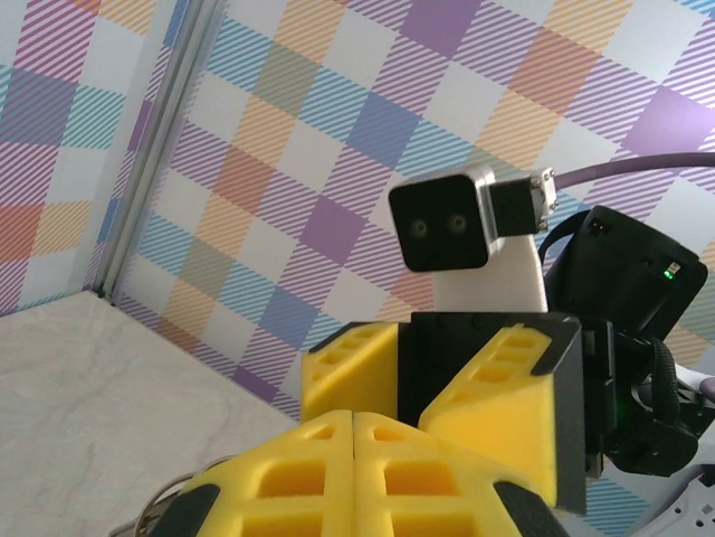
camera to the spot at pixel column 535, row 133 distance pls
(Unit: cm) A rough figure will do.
about 63 centimeters

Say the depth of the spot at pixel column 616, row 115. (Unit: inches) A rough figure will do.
about 24 inches

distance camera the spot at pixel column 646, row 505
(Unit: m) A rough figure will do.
about 0.69 meters

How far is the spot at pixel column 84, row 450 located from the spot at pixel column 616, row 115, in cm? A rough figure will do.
about 80 centimeters

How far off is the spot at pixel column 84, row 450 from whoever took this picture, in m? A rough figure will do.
about 0.50 meters

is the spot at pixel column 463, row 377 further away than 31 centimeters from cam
nope

